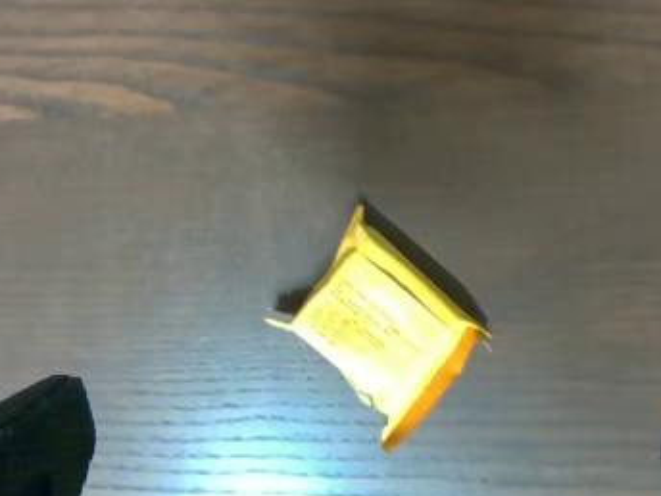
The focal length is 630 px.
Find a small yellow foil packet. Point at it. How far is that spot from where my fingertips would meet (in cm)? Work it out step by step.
Where the fingertips would meet: at (367, 412), depth ≈ 9.5 cm
Small yellow foil packet: at (379, 322), depth ≈ 23.6 cm
Ahead = object depth - fingertip depth = 23.6 - 9.5 = 14.1 cm
Right of the fingertips ≈ 0.3 cm
Down from the fingertips ≈ 1.6 cm
Straight-line distance = √(ahead² + right² + down²) = √(14.1² + 0.3² + 1.6²) = 14.2 cm
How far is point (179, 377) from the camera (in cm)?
26.1
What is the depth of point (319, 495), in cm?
25.6
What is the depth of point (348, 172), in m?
0.269
